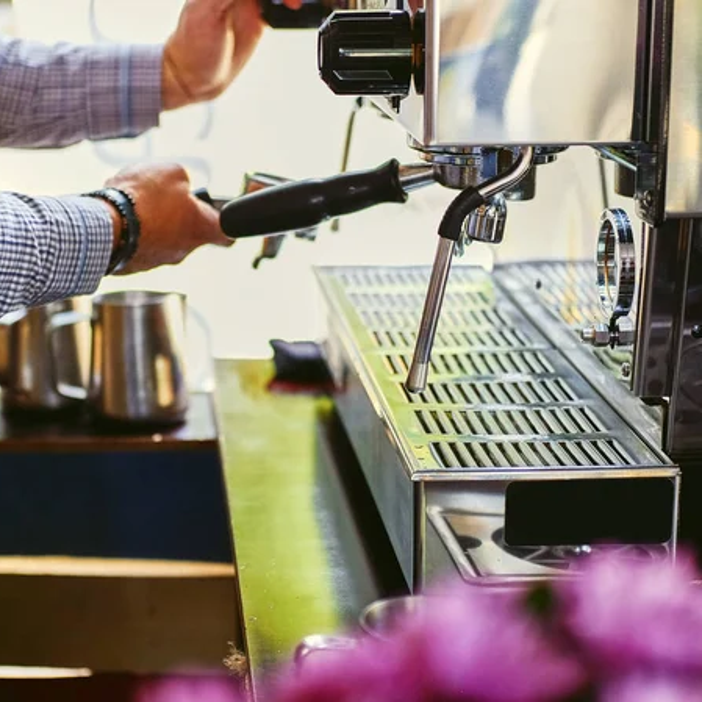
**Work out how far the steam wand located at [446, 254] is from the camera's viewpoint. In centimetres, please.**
About 176.0 centimetres.

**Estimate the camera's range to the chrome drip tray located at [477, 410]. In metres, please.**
About 1.951 metres.

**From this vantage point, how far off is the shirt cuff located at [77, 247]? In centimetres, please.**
About 200.0 centimetres.

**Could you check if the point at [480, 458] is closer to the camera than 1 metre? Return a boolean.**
False

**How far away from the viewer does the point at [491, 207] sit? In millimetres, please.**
About 1778 millimetres.

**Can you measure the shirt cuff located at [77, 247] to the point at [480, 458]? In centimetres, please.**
About 45.6 centimetres.

